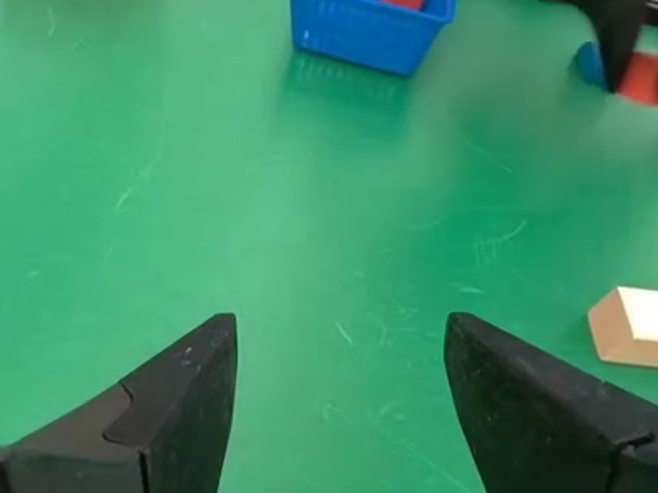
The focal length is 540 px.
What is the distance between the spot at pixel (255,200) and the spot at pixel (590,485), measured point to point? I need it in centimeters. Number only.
25.8
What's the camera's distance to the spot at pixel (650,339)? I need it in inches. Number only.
10.4
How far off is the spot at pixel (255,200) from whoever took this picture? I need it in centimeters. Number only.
30.6
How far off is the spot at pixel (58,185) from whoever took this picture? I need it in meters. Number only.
0.286
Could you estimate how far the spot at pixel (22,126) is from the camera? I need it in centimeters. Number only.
30.5
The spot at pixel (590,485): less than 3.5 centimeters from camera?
no
